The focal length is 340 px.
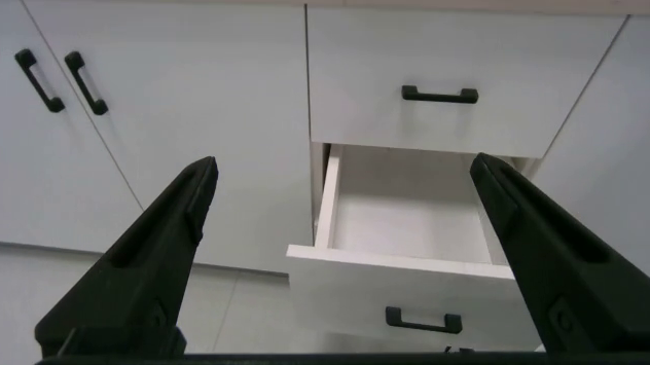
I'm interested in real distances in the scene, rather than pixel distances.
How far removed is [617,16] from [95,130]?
0.79 meters

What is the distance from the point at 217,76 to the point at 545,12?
16.99 inches

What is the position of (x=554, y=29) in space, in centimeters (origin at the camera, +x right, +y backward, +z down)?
(27.6, -40.8, -18.4)

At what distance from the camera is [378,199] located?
2.286 ft

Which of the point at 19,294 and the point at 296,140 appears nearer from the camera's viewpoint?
the point at 296,140

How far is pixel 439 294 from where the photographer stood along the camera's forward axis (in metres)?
0.42

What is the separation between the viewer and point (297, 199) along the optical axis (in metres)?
0.66

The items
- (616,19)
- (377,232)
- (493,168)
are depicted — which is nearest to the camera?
(493,168)

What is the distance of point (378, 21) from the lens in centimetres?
42.3

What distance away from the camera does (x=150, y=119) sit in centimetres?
57.3

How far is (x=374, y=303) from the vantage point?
1.495ft

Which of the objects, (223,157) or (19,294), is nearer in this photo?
(223,157)

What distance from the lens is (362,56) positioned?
17.91 inches

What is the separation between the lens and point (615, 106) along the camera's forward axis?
1.524 feet

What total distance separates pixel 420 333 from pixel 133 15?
0.60m

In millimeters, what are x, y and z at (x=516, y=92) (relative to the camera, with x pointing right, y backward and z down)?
(264, -466, -125)

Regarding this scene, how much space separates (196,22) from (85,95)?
0.23 metres

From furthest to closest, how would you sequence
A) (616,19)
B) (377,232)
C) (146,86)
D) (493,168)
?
(377,232) → (146,86) → (616,19) → (493,168)

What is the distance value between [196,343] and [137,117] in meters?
0.57

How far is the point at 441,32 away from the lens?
0.42 metres

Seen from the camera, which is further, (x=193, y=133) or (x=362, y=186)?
(x=362, y=186)

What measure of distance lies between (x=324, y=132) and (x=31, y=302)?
0.97m

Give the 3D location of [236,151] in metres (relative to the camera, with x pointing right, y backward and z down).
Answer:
(-0.158, -0.597, -0.054)
